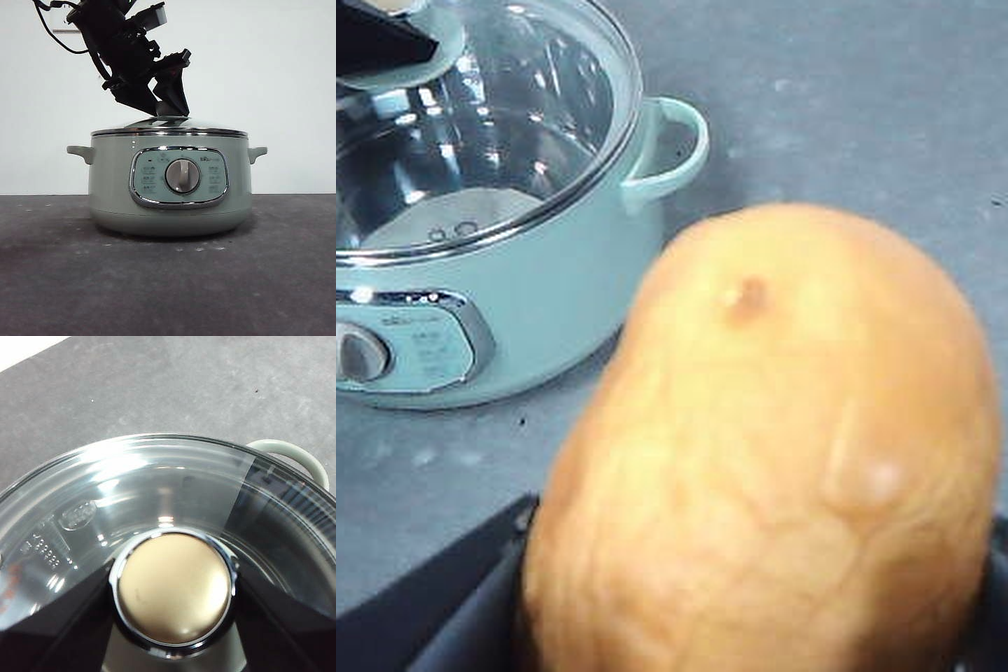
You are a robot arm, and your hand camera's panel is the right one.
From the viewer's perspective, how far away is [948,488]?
0.091 metres

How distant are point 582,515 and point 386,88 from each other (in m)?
0.425

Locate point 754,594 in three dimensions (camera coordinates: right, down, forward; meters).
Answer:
(0.007, 0.023, 0.085)

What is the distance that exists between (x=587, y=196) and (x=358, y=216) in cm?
21.3

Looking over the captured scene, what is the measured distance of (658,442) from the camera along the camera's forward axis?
0.090 meters

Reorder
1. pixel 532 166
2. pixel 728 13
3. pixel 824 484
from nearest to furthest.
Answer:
pixel 824 484
pixel 532 166
pixel 728 13

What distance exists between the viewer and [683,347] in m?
0.094

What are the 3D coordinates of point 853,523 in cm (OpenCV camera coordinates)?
(1.7, 1.8, 8.6)

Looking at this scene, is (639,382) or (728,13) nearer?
(639,382)

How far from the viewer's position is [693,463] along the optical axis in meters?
0.087

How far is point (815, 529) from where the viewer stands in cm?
8.5

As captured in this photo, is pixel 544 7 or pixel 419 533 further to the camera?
pixel 544 7

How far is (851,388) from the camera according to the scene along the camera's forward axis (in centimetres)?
8.8

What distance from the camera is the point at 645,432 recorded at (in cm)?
9.1

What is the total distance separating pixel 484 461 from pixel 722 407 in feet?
1.480

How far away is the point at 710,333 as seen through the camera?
94mm

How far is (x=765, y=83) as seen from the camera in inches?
28.12

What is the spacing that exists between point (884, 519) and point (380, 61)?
0.439 metres

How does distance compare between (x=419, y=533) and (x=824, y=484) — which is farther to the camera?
(x=419, y=533)

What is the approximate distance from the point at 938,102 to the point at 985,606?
0.641 m

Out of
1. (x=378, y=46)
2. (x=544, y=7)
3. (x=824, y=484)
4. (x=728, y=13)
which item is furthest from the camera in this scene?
(x=728, y=13)

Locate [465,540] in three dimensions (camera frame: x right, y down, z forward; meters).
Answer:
(-0.024, 0.024, 0.114)
